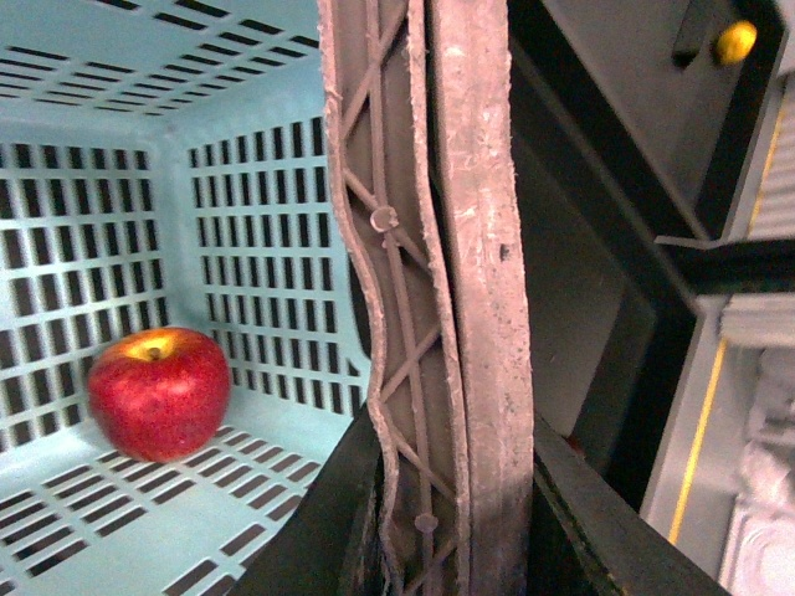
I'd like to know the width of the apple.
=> approx. 8.0 cm
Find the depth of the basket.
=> approx. 32.4 cm
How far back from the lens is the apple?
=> approx. 28.9 cm
